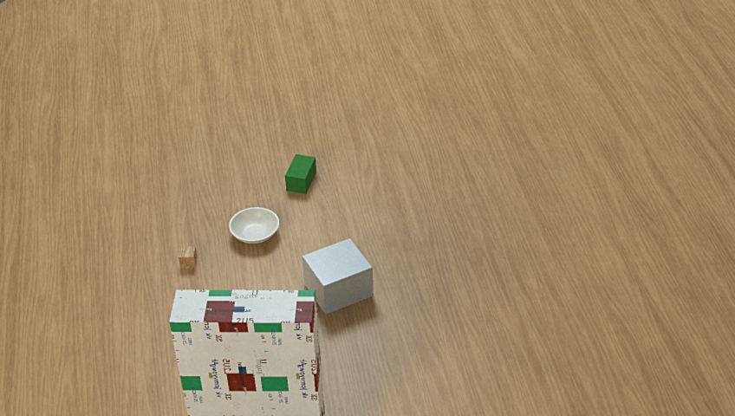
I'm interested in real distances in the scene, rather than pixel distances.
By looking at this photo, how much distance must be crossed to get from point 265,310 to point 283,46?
43.69 inches

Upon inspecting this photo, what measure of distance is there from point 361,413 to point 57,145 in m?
0.877

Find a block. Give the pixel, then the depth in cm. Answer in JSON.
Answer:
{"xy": [301, 173], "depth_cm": 208.9}

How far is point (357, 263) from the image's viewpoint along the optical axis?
1.871 m

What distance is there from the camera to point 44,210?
208.7 centimetres

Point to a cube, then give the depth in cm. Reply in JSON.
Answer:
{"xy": [187, 256], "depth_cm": 194.9}

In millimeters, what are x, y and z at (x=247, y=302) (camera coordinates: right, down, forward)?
(-150, 119, 1468)

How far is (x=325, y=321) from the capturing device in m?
1.867

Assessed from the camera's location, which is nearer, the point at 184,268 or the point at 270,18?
the point at 184,268

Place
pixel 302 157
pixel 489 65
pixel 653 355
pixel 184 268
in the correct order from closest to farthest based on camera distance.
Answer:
1. pixel 653 355
2. pixel 184 268
3. pixel 302 157
4. pixel 489 65

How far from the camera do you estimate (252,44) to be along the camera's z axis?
8.105 ft

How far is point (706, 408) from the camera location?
5.627ft

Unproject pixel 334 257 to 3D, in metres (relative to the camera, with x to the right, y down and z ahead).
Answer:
(-0.054, 0.080, 1.882)

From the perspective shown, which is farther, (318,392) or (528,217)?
(528,217)

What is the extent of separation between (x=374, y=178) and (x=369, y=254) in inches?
7.91

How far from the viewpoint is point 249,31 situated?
8.230 ft

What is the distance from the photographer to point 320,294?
6.118 feet

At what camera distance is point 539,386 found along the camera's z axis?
1.754 m

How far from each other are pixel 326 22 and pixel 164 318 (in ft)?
2.946
